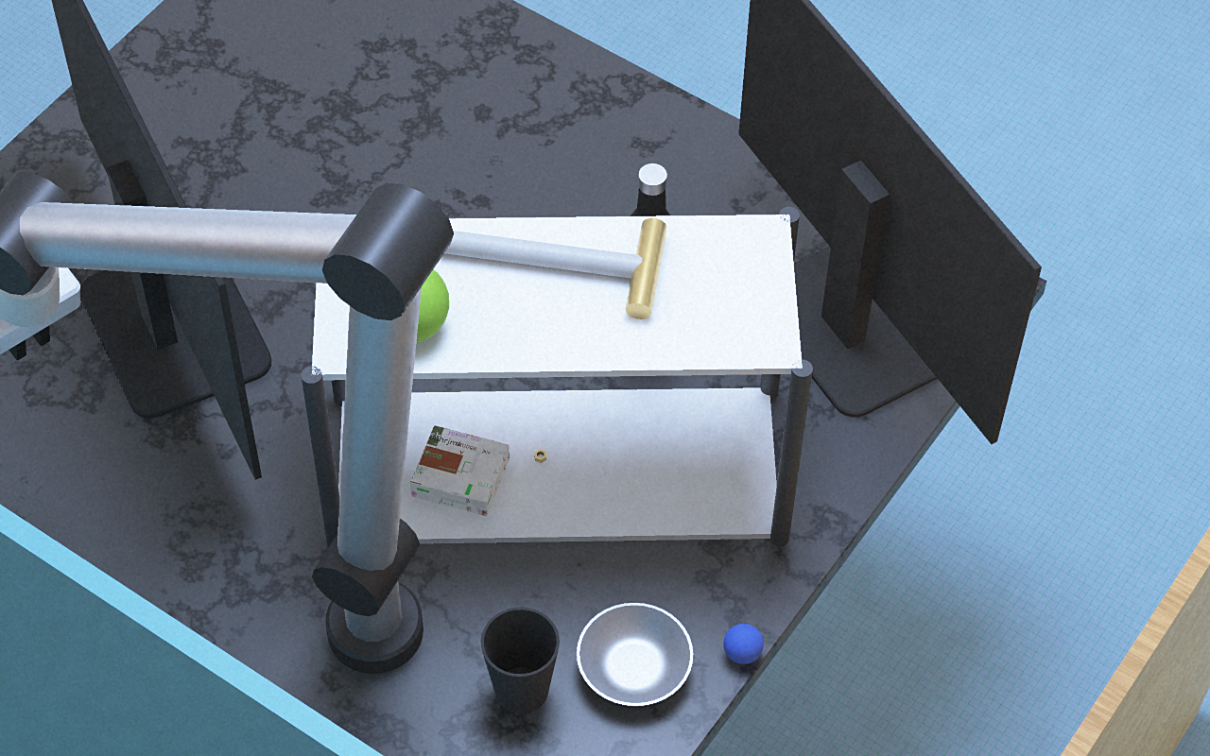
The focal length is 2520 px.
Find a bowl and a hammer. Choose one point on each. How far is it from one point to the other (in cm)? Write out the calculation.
Bowl: at (634, 654), depth ≈ 268.9 cm
Hammer: at (580, 259), depth ≈ 255.2 cm
Difference in the image plane ≈ 42.0 cm
Depth difference = 268.9 - 255.2 = 13.7 cm
Distance = √(difference in the image plane² + depth difference²) = √(42.0² + 13.7²) = 44.2 cm
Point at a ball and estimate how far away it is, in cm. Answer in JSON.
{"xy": [743, 644], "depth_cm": 265.7}
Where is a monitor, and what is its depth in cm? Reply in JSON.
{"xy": [885, 230], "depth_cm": 274.9}
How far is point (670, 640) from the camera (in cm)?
268.8
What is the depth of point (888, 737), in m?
3.449
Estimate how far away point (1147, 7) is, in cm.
422.9
